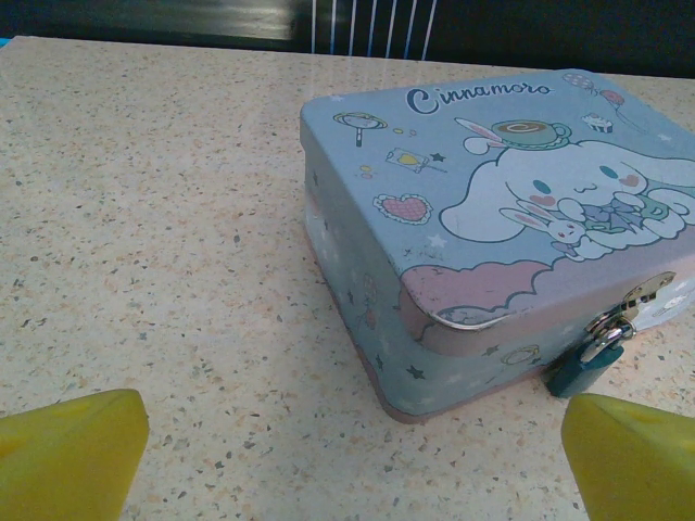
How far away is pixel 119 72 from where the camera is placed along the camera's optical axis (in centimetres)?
35.0

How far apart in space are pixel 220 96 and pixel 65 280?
19.6 centimetres

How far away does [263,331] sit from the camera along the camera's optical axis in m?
0.195

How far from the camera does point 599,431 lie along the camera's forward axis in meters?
0.081

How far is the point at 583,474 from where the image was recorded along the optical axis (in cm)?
8.6

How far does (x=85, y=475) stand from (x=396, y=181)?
121mm

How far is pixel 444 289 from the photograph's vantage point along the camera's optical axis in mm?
121

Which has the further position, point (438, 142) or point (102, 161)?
point (102, 161)

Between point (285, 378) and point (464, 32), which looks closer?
point (285, 378)

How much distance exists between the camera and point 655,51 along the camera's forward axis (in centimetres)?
43.2

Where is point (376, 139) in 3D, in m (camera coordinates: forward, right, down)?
(0.170, 0.012, -0.048)

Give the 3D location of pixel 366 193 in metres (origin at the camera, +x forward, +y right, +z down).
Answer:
(0.147, 0.007, -0.023)

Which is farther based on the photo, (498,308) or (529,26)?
(529,26)

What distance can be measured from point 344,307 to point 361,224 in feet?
0.195

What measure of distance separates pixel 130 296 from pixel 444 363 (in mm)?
153

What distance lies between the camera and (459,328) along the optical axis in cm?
11.4

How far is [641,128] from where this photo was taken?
0.636ft

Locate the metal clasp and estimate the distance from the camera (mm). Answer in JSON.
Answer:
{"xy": [639, 296], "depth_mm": 145}
